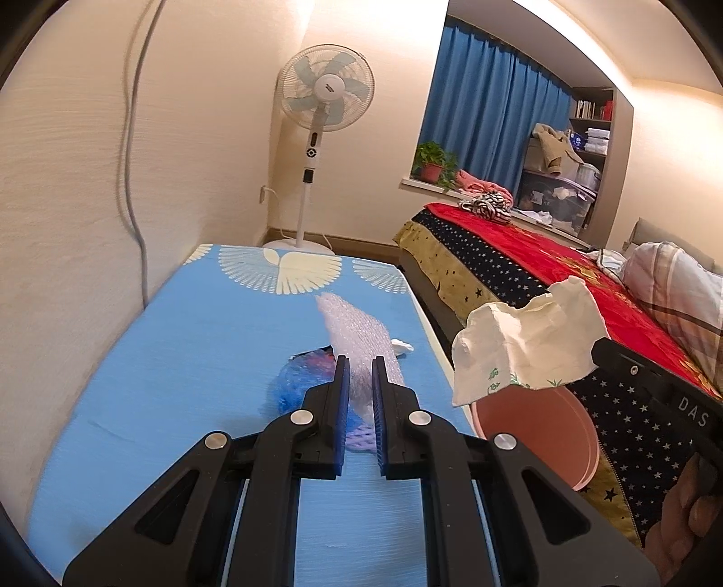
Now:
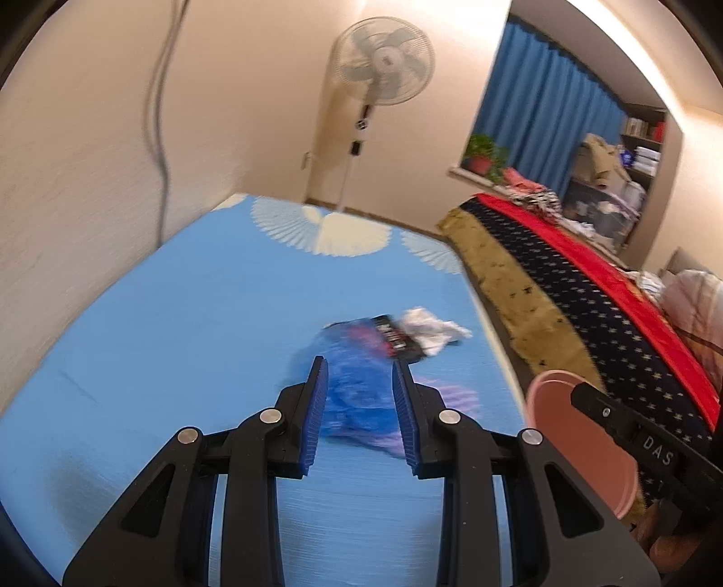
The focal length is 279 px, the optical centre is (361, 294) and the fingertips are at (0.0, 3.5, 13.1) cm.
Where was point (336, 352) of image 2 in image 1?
[298, 379]
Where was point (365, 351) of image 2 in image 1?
[321, 375]
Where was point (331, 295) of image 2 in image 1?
[294, 330]
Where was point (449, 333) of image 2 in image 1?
[396, 348]
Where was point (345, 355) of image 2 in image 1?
[305, 380]
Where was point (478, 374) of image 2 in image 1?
[425, 381]
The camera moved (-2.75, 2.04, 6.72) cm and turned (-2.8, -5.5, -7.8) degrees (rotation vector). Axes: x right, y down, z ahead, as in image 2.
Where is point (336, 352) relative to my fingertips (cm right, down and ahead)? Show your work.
In image 1: (298, 379)
Lens distortion: too large to triangulate
Depth by eye: about 21.1 cm
Right of the camera = (x - centre x) * depth / focal length = (336 - 361) * 21.1 / 279 = -1.9 cm
Down from the camera = (y - centre y) * depth / focal length = (352 - 294) * 21.1 / 279 = 4.4 cm
From the fingertips = (right, down, depth) - fingertips = (-1.9, 4.4, 21.1) - (0.0, 3.5, 13.1) = (-1.9, 0.9, 8.0) cm
Between the fingers? no
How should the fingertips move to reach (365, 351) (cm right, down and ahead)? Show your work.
In image 1: (321, 375)
Lens distortion: too large to triangulate
Depth by eye: about 21.8 cm
Right of the camera = (x - centre x) * depth / focal length = (365 - 361) * 21.8 / 279 = 0.3 cm
Down from the camera = (y - centre y) * depth / focal length = (351 - 294) * 21.8 / 279 = 4.5 cm
From the fingertips = (right, down, depth) - fingertips = (0.3, 4.5, 21.8) - (0.0, 3.5, 13.1) = (0.3, 1.0, 8.7) cm
Between the fingers? no
